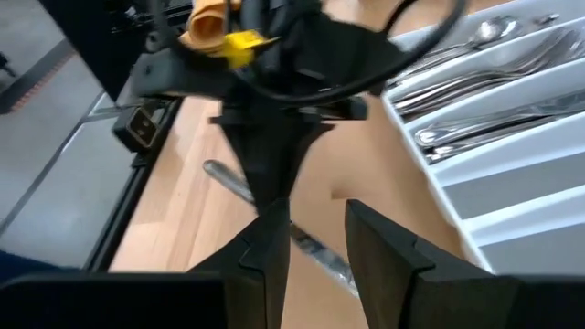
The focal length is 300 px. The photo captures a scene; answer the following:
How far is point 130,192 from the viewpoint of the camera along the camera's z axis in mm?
369

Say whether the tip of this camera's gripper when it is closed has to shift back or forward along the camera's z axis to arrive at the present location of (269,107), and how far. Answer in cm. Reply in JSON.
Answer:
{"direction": "forward", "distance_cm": 7.4}

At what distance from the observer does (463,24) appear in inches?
14.09

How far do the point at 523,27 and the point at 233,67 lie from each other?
36.5 centimetres

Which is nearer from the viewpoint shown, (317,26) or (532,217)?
(317,26)

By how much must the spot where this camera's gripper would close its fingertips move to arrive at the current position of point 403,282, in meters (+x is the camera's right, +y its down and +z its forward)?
(0.013, 0.007, -0.046)

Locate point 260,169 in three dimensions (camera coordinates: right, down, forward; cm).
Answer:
(-2.3, 0.3, 21.0)

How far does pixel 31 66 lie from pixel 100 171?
2.31 m

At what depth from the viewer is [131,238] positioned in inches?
12.87

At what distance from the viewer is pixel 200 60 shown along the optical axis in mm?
141

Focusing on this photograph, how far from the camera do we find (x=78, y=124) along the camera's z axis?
2322 millimetres

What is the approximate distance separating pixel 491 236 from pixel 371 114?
183 mm

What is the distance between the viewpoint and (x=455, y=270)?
5.9cm

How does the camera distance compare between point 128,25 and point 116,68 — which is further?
point 116,68

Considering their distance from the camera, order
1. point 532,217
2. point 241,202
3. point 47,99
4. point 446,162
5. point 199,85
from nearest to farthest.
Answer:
1. point 199,85
2. point 532,217
3. point 446,162
4. point 241,202
5. point 47,99

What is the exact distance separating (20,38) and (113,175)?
119.85 inches

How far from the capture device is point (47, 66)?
3162 mm

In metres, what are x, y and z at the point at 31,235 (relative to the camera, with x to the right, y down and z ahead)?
(-1.483, 0.396, 1.675)

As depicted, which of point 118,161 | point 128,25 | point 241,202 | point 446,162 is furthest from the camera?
point 118,161

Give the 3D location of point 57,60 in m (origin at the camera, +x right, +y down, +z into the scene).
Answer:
(-2.577, -1.153, 3.227)

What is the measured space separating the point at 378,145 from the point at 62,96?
3.35 meters

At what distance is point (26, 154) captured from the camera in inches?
87.21

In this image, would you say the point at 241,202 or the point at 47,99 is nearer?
the point at 241,202

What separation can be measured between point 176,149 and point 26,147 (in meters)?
2.67

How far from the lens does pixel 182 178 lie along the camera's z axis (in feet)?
1.21

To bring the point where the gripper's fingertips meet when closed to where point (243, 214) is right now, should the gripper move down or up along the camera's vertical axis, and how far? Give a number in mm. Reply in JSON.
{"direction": "down", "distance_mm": 32}

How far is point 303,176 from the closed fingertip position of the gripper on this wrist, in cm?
21.4
